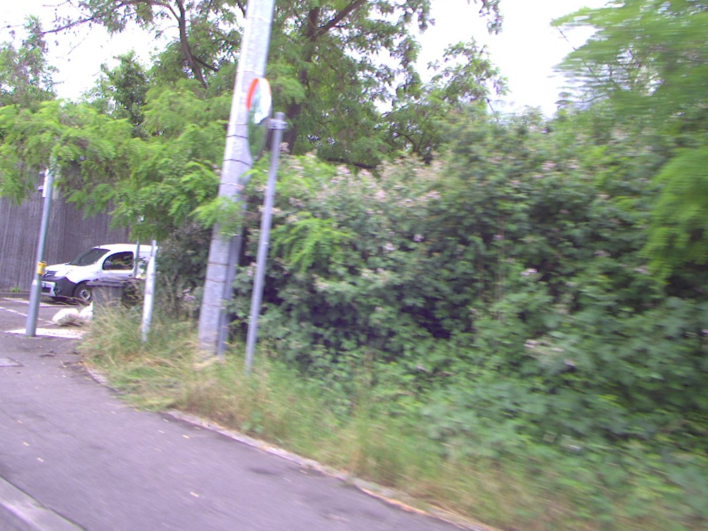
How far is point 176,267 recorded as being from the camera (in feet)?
27.0

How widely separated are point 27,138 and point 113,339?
105 inches

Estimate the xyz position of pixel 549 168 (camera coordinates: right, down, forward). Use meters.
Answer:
(1.99, -0.95, 5.78)

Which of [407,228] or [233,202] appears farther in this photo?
[233,202]

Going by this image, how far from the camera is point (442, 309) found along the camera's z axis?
612 cm

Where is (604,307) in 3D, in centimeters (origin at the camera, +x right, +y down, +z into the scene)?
(210, 34, 473)

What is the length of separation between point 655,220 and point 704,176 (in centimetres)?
104

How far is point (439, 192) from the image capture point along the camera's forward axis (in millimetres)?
5595

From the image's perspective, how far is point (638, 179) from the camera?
559 centimetres

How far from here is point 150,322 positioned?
7.41 metres

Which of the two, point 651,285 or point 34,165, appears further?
point 34,165

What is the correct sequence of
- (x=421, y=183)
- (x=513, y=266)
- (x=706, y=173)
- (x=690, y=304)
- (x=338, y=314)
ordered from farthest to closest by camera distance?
(x=421, y=183), (x=338, y=314), (x=513, y=266), (x=690, y=304), (x=706, y=173)

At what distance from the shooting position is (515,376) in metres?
5.17

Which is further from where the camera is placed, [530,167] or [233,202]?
[233,202]

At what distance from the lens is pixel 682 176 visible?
4.00 m

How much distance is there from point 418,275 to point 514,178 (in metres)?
1.38

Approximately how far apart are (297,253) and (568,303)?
307cm

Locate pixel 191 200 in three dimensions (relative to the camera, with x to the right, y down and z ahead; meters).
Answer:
(-2.26, -0.86, 7.63)

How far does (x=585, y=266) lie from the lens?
5362 millimetres

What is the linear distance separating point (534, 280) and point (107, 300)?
6.63m

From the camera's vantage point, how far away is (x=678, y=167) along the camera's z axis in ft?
13.2

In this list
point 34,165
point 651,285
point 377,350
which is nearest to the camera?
point 651,285

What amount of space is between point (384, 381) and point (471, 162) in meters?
2.29
